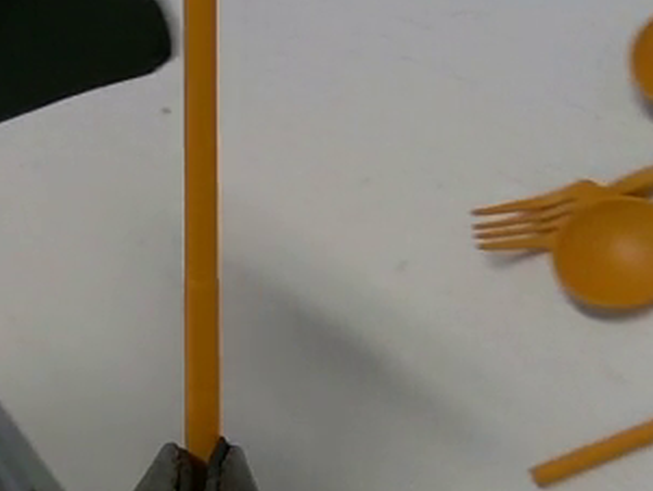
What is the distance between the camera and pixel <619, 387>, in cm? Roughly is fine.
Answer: About 30 cm.
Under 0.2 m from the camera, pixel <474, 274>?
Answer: No.
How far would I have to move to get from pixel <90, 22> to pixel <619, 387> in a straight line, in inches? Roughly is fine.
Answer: roughly 9 in
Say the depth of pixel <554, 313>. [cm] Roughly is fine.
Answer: Pixel <554, 313> sits about 33 cm away.
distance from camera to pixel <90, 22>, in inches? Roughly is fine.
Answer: I'd say 7 in.
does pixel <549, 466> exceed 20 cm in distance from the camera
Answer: Yes.
